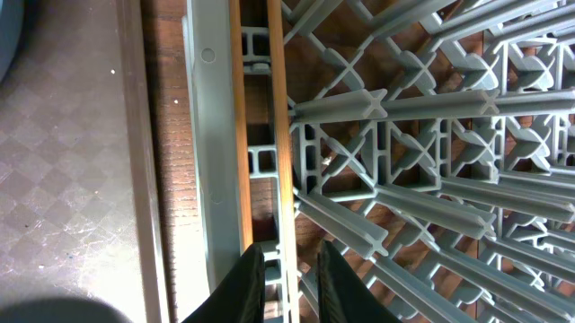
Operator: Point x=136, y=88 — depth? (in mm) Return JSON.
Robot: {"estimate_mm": 162}
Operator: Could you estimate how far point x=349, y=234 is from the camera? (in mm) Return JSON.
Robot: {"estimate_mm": 120}
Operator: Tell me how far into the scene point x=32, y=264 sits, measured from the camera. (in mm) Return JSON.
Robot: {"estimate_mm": 157}
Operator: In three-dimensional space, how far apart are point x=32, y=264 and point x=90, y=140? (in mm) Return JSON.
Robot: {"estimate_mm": 74}
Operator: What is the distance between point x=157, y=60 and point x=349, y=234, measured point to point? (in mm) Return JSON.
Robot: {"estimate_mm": 139}
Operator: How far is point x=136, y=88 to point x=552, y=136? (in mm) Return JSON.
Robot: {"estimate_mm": 300}
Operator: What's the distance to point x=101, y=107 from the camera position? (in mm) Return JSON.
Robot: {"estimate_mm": 159}
